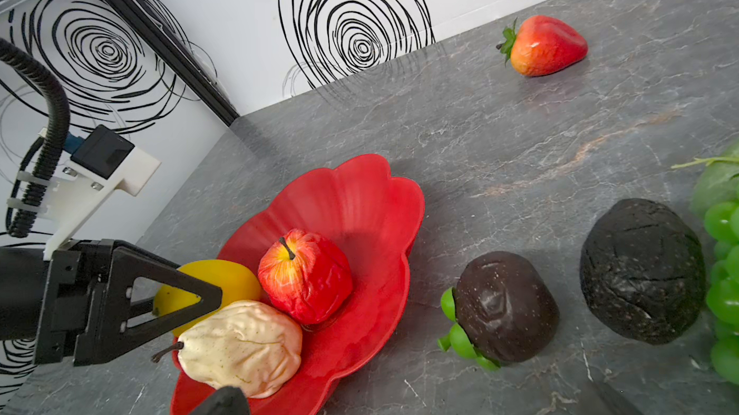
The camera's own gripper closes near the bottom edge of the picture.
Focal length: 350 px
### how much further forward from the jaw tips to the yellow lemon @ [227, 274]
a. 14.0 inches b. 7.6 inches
b. 7.6 inches

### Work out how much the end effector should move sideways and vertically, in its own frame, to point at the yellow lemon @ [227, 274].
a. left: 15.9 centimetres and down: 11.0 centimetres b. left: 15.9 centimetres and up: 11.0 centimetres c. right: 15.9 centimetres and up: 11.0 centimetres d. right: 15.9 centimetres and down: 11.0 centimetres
a. left: 15.9 centimetres and down: 11.0 centimetres

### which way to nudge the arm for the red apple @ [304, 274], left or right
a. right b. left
b. left

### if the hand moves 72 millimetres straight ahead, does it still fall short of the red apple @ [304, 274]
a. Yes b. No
a. Yes

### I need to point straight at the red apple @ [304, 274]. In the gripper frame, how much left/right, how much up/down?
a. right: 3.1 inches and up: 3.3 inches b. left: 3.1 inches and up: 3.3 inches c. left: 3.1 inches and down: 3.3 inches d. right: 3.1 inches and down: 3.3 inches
c. left: 3.1 inches and down: 3.3 inches

